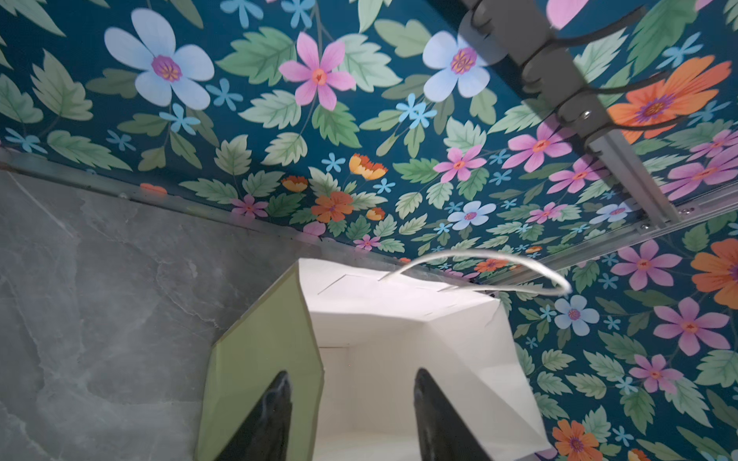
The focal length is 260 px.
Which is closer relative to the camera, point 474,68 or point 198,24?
point 198,24

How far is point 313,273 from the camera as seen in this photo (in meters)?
0.163

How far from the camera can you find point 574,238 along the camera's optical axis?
65.5 centimetres

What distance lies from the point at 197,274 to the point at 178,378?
12.0cm

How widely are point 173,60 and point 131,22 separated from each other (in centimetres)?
3.5

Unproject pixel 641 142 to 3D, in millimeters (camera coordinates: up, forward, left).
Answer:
(120, 407, -395)

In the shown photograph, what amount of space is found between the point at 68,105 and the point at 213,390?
0.324 m

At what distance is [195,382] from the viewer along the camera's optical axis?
0.297 meters

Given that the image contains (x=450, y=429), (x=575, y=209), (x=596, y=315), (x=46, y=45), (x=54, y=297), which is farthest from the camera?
(x=596, y=315)

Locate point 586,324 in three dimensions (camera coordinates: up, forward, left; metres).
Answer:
(-0.209, 0.649, -0.514)

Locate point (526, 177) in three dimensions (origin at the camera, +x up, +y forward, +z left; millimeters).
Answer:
(82, 454, -260)

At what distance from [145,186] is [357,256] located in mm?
367

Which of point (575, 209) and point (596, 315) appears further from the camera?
point (596, 315)

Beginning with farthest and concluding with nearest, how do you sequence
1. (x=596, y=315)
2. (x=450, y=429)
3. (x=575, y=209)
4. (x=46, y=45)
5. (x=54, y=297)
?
(x=596, y=315) > (x=575, y=209) > (x=54, y=297) > (x=46, y=45) > (x=450, y=429)

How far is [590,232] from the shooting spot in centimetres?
63.5

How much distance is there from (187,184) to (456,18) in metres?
0.388

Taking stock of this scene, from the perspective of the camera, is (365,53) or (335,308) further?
(365,53)

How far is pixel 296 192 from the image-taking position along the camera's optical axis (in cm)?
41.7

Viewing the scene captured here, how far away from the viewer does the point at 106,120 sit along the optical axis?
0.926ft

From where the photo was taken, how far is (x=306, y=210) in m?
0.456

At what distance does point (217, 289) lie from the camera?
35.4 cm

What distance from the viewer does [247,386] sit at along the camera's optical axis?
7.50 inches

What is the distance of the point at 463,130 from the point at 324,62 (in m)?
0.198
